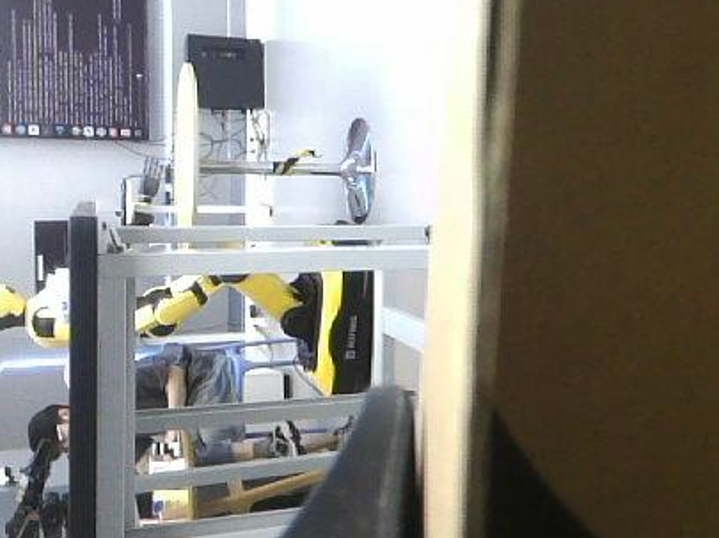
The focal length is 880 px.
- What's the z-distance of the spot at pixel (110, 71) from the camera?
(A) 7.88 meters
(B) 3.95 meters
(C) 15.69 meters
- (B) 3.95 meters
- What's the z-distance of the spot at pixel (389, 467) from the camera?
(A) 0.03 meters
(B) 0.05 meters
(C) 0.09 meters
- (C) 0.09 meters
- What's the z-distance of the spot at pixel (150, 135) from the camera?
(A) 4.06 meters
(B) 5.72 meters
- (A) 4.06 meters
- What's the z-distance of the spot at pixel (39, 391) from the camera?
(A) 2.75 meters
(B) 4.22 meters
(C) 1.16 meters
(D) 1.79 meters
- (B) 4.22 meters
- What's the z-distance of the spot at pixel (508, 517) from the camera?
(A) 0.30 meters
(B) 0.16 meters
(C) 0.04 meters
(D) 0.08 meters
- (D) 0.08 meters
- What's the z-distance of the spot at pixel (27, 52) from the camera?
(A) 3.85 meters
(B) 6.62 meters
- (A) 3.85 meters
